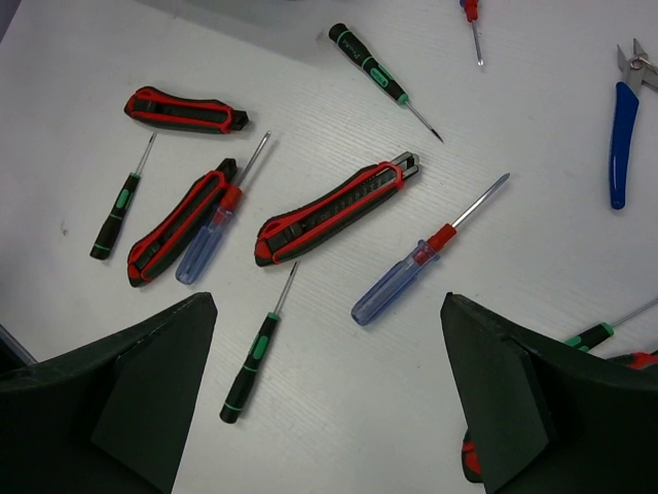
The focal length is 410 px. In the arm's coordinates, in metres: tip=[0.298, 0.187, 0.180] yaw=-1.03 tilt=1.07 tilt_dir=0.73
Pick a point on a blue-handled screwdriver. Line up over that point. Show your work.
Blue-handled screwdriver: at (403, 273)
Spot straight below the gripper: (405, 312)
Gap right in the image: about 0.003 m
Gap up in the image: about 0.028 m
Image right, in the arm's axes = (cos(yaw), sin(yaw)) = (cos(-1.03), sin(-1.03)) = (0.515, -0.857)
Image up, in the arm's axes = (-sin(yaw), cos(yaw)) = (0.857, 0.515)
Move = gap right * image right + gap up * image up = 0.003 * (0.515, -0.857) + 0.028 * (0.857, 0.515) = (0.026, 0.012) m
New position = tip + move = (0.298, 0.187) + (0.026, 0.012) = (0.324, 0.199) m
Length of the move = sqrt(0.026^2 + 0.012^2) = 0.029 m
Lined up before moving (within 0.02 m)? 0.029 >= 0.02, so no
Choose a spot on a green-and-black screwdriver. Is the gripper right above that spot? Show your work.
Green-and-black screwdriver: at (245, 380)
Spot straight below the gripper: (405, 312)
Gap right in the image: about -0.134 m
Gap up in the image: about -0.055 m
Image right, in the arm's axes = (cos(yaw), sin(yaw)) = (cos(-1.03), sin(-1.03)) = (0.515, -0.857)
Image up, in the arm's axes = (-sin(yaw), cos(yaw)) = (0.857, 0.515)
Move = gap right * image right + gap up * image up = -0.134 * (0.515, -0.857) + (-0.055) * (0.857, 0.515) = (-0.116, 0.087) m
New position = tip + move = (0.298, 0.187) + (-0.116, 0.087) = (0.182, 0.274) m
Length of the move = sqrt((-0.116)^2 + 0.087^2) = 0.145 m
Lined up (within 0.02 m)? 0.145 >= 0.02, so no
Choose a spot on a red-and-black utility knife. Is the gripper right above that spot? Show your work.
Red-and-black utility knife: at (291, 234)
Spot straight below the gripper: (405, 312)
Gap right in the image: about -0.088 m
Gap up in the image: about 0.065 m
Image right, in the arm's axes = (cos(yaw), sin(yaw)) = (cos(-1.03), sin(-1.03)) = (0.515, -0.857)
Image up, in the arm's axes = (-sin(yaw), cos(yaw)) = (0.857, 0.515)
Move = gap right * image right + gap up * image up = -0.088 * (0.515, -0.857) + 0.065 * (0.857, 0.515) = (0.010, 0.109) m
New position = tip + move = (0.298, 0.187) + (0.010, 0.109) = (0.308, 0.296) m
Length of the move = sqrt(0.010^2 + 0.109^2) = 0.109 m
Lined up (within 0.02 m)? 0.109 >= 0.02, so no
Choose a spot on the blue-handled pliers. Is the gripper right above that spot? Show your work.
Blue-handled pliers: at (638, 71)
Spot straight below the gripper: (405, 312)
Gap right in the image: about 0.171 m
Gap up in the image: about 0.162 m
Image right, in the arm's axes = (cos(yaw), sin(yaw)) = (cos(-1.03), sin(-1.03)) = (0.515, -0.857)
Image up, in the arm's axes = (-sin(yaw), cos(yaw)) = (0.857, 0.515)
Move = gap right * image right + gap up * image up = 0.171 * (0.515, -0.857) + 0.162 * (0.857, 0.515) = (0.227, -0.063) m
New position = tip + move = (0.298, 0.187) + (0.227, -0.063) = (0.525, 0.124) m
Length of the move = sqrt(0.227^2 + (-0.063)^2) = 0.236 m
Lined up (within 0.02 m)? 0.236 >= 0.02, so no
